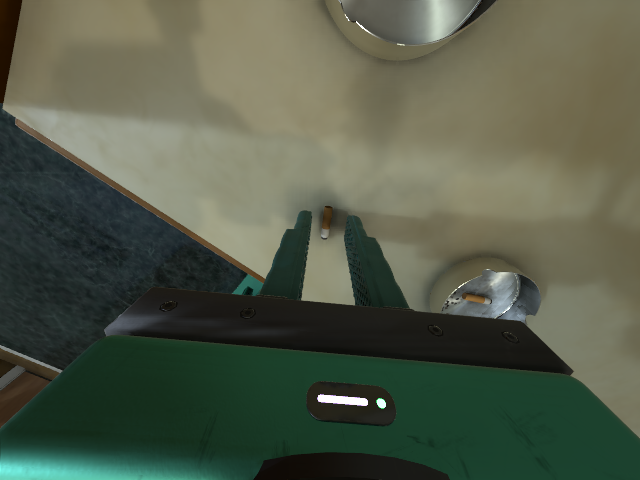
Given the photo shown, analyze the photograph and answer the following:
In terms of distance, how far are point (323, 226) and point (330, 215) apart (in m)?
0.013

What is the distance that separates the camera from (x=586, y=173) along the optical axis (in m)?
0.200

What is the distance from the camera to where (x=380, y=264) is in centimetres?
12.8

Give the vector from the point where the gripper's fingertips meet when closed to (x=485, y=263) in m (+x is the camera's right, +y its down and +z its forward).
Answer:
(0.153, 0.036, 0.017)

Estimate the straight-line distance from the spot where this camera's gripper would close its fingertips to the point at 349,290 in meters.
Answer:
0.090

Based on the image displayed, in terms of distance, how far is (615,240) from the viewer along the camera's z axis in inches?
8.89

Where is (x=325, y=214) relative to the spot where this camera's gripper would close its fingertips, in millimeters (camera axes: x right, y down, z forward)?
(-2, -11, 5)

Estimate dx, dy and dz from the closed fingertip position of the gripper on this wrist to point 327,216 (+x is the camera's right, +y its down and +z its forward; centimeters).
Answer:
(-0.1, -0.9, 0.5)

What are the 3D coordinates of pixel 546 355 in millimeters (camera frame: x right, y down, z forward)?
(66, 34, 68)

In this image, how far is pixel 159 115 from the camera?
0.187 metres

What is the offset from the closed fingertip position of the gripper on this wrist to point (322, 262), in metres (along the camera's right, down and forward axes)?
(-0.005, 0.037, 0.036)

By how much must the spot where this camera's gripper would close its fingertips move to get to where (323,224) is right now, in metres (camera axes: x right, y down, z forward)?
(-0.004, -0.002, 0.010)

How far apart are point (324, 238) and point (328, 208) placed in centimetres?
3.0

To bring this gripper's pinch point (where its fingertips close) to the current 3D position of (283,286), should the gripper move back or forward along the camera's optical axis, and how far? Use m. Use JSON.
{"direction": "back", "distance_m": 0.107}

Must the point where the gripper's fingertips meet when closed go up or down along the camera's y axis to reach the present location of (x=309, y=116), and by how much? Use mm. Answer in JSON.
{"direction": "up", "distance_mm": 86}

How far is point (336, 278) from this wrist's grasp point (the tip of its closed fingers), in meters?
0.071

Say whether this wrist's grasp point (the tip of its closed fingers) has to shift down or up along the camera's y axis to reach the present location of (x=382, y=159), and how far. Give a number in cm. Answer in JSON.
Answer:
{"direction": "up", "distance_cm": 5.6}

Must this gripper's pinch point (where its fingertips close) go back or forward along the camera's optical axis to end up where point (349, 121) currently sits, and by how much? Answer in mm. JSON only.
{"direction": "back", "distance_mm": 21}

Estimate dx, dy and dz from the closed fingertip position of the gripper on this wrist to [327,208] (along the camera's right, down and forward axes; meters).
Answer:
(-0.001, -0.016, 0.002)
